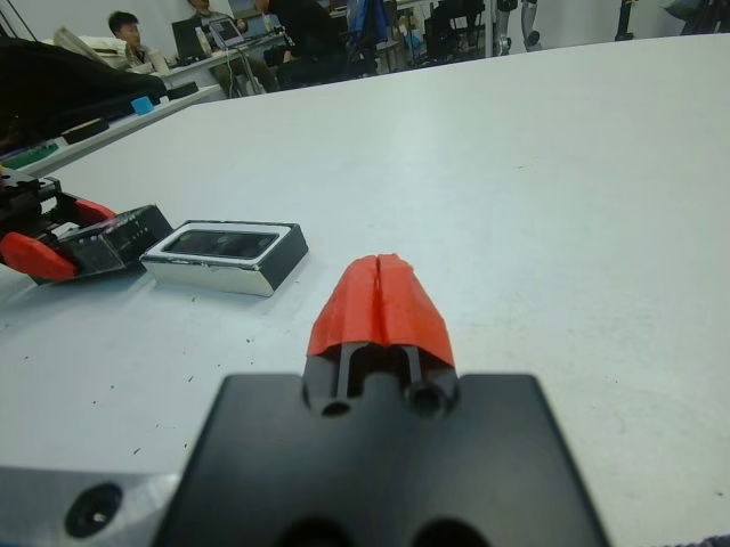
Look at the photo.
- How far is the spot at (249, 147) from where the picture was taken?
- 17 in
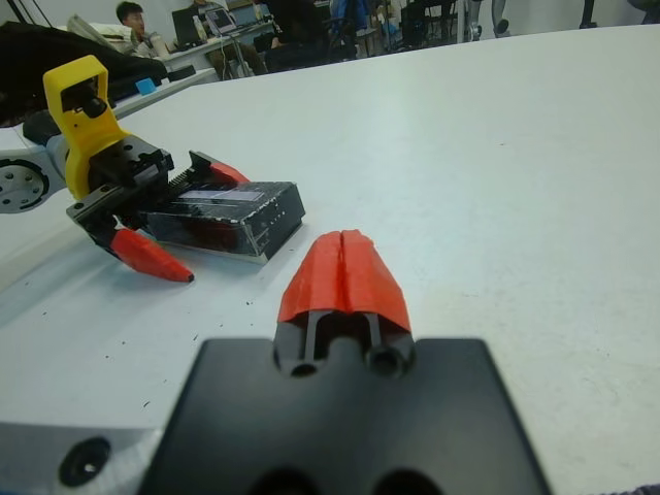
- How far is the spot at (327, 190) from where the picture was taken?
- 10 in
